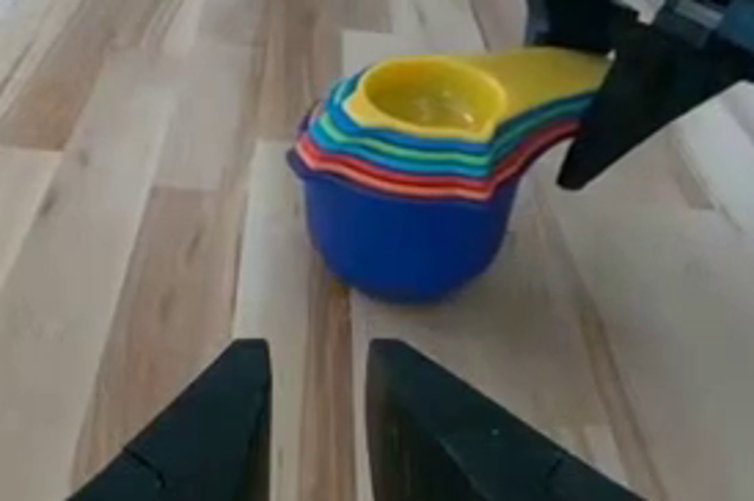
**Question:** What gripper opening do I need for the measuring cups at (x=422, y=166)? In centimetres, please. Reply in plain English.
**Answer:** 7.6cm

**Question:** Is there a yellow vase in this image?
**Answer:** no

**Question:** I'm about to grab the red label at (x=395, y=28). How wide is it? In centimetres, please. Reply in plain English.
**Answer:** I can't answer that: there isn't a red label in the photo.

